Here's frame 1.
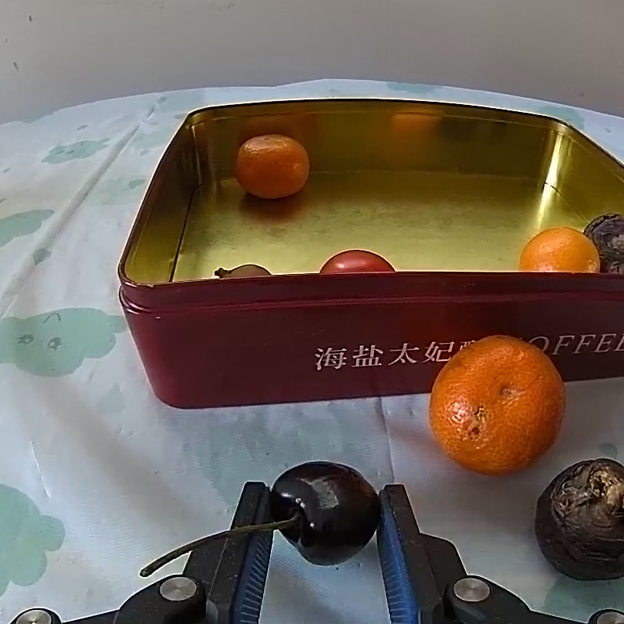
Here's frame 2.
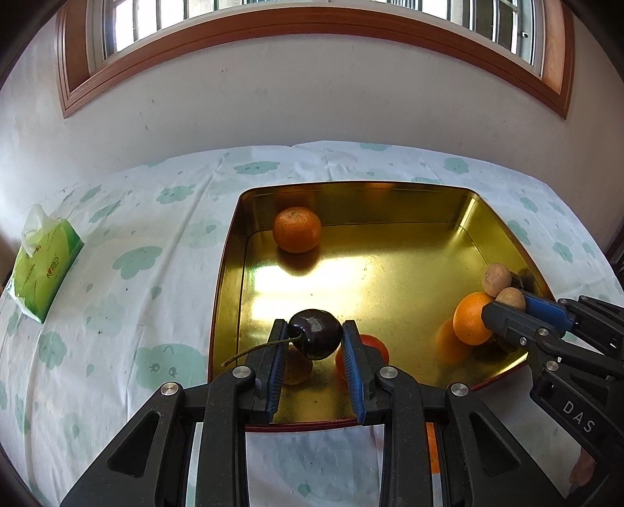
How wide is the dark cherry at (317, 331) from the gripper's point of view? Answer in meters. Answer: 0.023 m
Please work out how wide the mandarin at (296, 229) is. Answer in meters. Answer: 0.041 m
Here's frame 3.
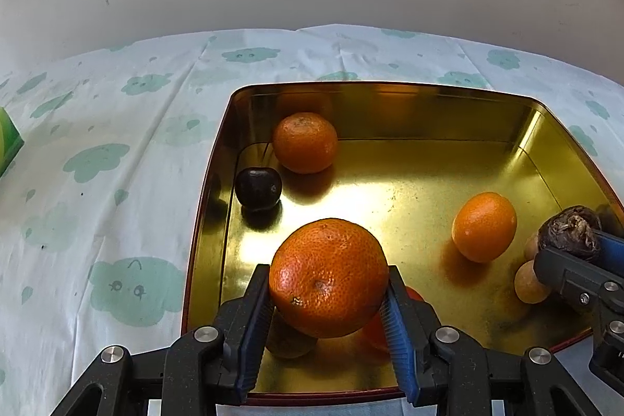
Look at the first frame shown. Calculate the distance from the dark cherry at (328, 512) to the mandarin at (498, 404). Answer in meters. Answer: 0.056 m
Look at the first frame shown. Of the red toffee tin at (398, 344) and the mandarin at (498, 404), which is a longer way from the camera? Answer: the red toffee tin
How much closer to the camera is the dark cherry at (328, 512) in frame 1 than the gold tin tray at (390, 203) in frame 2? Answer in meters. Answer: 0.113 m
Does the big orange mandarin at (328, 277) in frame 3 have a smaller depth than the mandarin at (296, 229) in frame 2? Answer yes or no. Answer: yes
